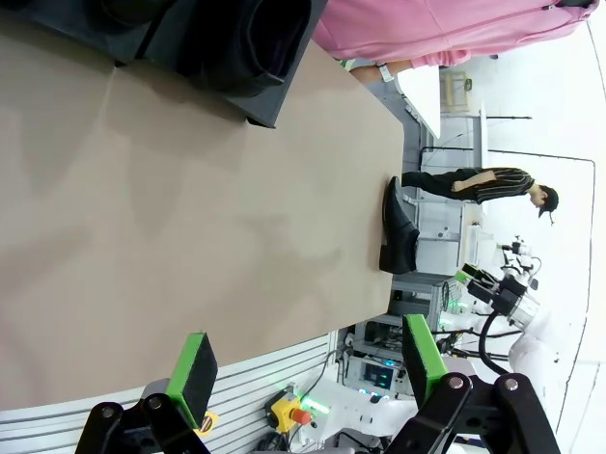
[request] Please report the distance between the lens and the surface at (520, 74). Report lengths in inches. Return JSON.
[reply] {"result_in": 140.1}
[request] Which has more distance from the camera: the surface at (356, 285) or the surface at (149, 328)? Return JSON.
[reply] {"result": "surface at (356, 285)"}
[request] What is the Euclidean distance between the surface at (149, 328) and the surface at (251, 394)? Report lengths in inches. Return JSON.
[reply] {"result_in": 18.3}
